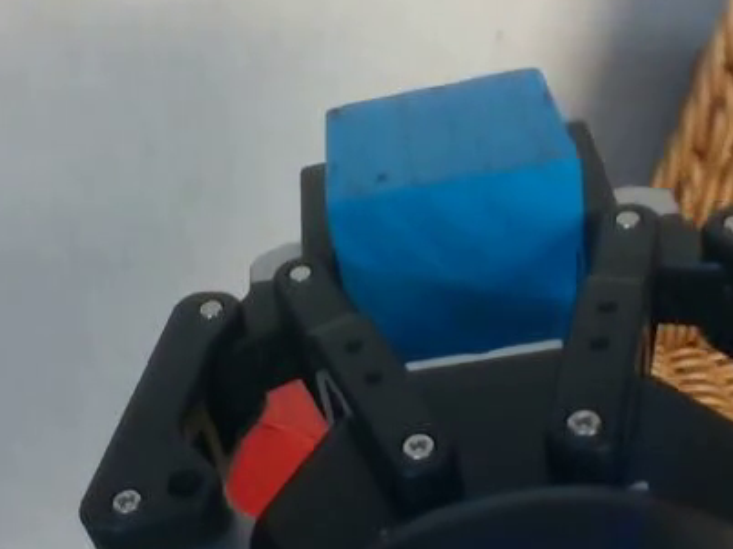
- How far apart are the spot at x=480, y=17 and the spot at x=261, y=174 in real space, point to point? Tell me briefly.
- Straight line: 0.093 metres.
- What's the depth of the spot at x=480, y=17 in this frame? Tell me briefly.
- 0.381 metres or so.
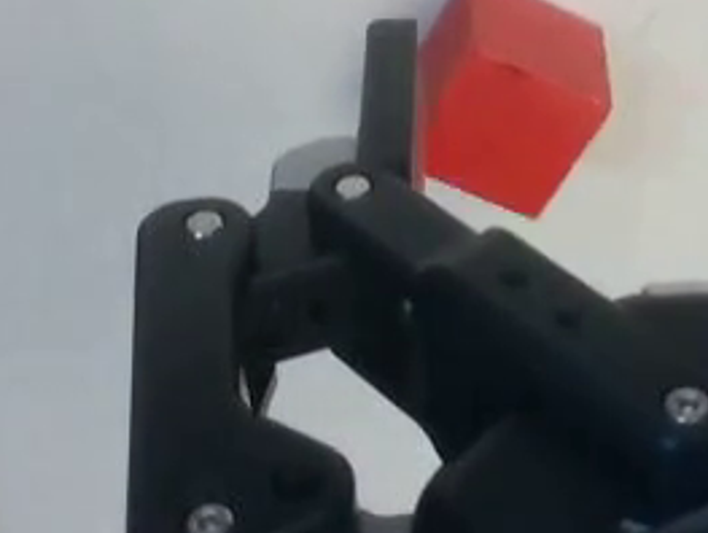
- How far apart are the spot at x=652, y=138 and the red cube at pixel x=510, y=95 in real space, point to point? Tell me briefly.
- Straight line: 0.088 metres.
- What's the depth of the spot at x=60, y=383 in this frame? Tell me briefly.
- 0.646 metres or so.
